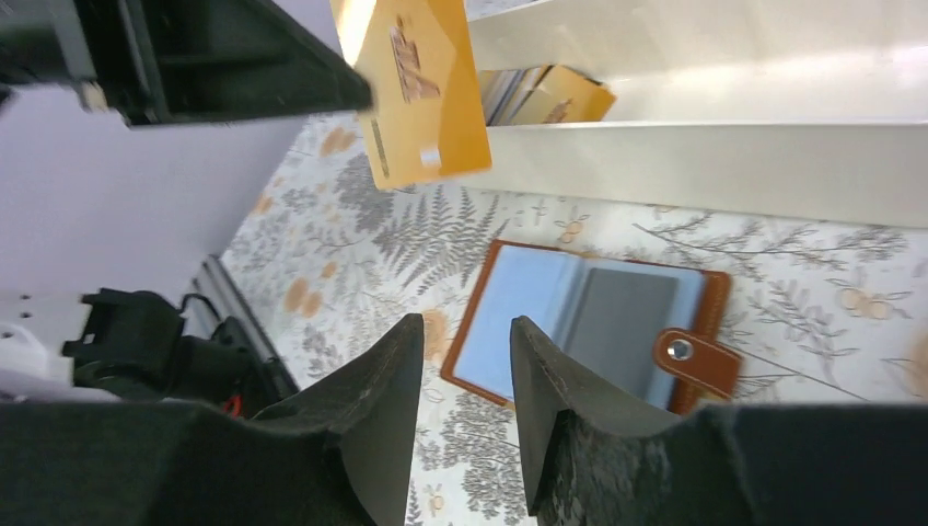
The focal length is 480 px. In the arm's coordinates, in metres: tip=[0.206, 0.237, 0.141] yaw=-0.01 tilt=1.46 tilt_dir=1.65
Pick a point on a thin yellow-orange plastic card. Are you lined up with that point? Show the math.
Thin yellow-orange plastic card: pixel (420, 93)
Where the gripper would land if it went straight down: (631, 414)
Gap right in the image ≈ -0.011 m
Gap up in the image ≈ 0.104 m
Image right, in the arm's axes = (cos(yaw), sin(yaw)) = (cos(-0.01), sin(-0.01)) = (1.000, -0.010)
Image up, in the arm's axes = (-sin(yaw), cos(yaw)) = (0.010, 1.000)
Move = gap right × image right + gap up × image up = -0.011 × (1.000, -0.010) + 0.104 × (0.010, 1.000) = (-0.010, 0.104) m
Goal = tip + move = (0.206, 0.237) + (-0.010, 0.104) = (0.196, 0.341) m
Length of the move = √((-0.010)² + 0.104²) = 0.104 m
Lined up (within 0.02 m)? 0.104 ≥ 0.02, so no
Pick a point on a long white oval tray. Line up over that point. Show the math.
Long white oval tray: pixel (711, 164)
Where the gripper would land if it went straight down: (631, 414)
Gap right in the image ≈ 0.074 m
Gap up in the image ≈ 0.086 m
Image right, in the arm's axes = (cos(yaw), sin(yaw)) = (cos(-0.01), sin(-0.01)) = (1.000, -0.010)
Image up, in the arm's axes = (-sin(yaw), cos(yaw)) = (0.010, 1.000)
Move = gap right × image right + gap up × image up = 0.074 × (1.000, -0.010) + 0.086 × (0.010, 1.000) = (0.075, 0.085) m
Goal = tip + move = (0.206, 0.237) + (0.075, 0.085) = (0.281, 0.322) m
Length of the move = √(0.075² + 0.085²) = 0.113 m
Lined up to begin with (within 0.02 m)? 0.113 ≥ 0.02, so no
